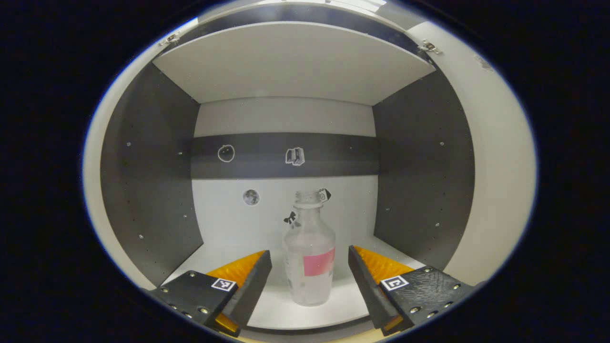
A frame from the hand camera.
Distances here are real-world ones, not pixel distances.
As the crow flies, the spot at x=360, y=93 to the spot at x=374, y=81 is sixty-seven millimetres.
Depth-wise, of the spot at x=360, y=93 and the spot at x=318, y=77, the nearer is the spot at x=318, y=77.
Subtracting the depth of the spot at x=202, y=136 from that of the spot at x=344, y=220 gives seventy-five millimetres.
